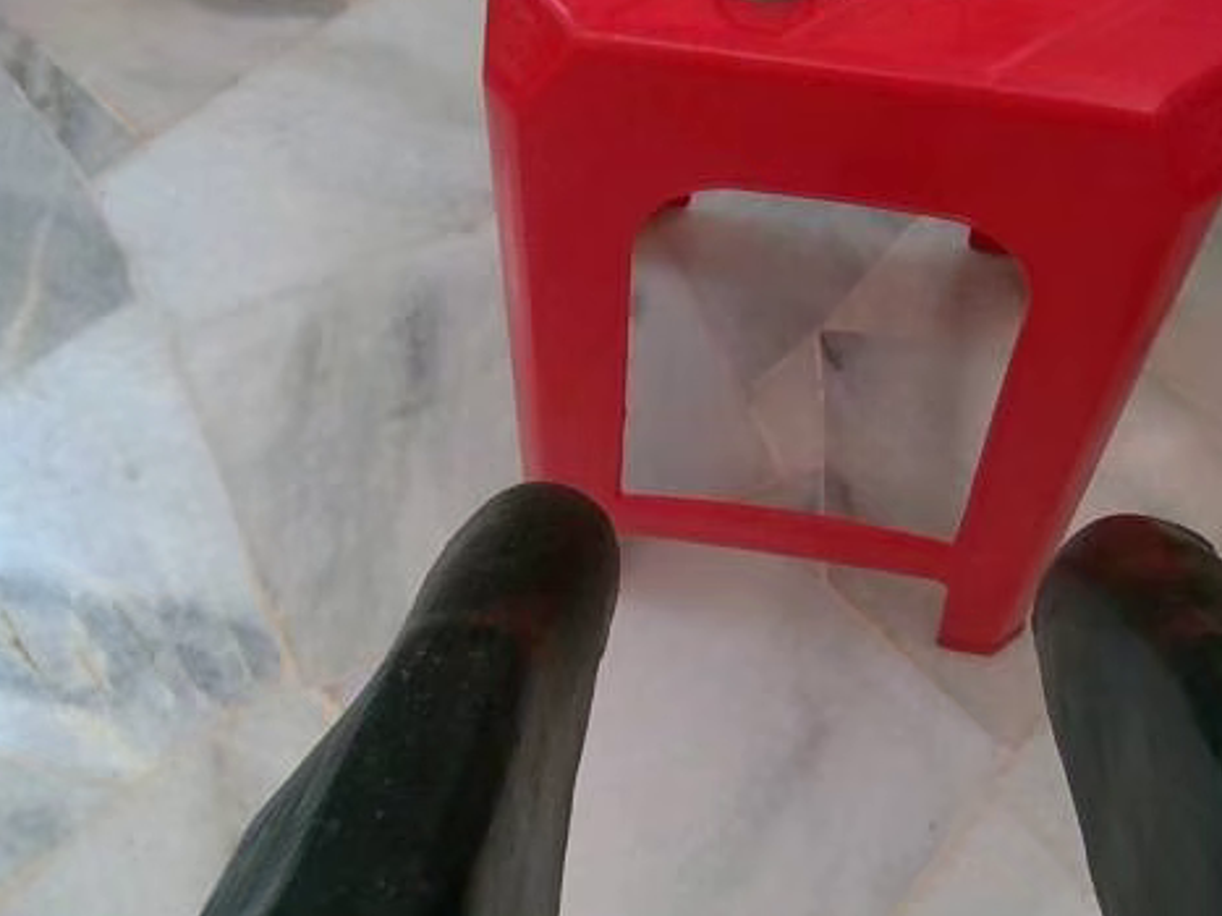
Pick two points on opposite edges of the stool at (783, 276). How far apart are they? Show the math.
Actual span ~ 28.0 cm
Opposite edges: (506, 276), (1184, 276)
Span in the image = 1184 - 506 = 678 px
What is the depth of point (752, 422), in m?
0.81
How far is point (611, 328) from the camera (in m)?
0.48
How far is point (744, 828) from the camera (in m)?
0.68
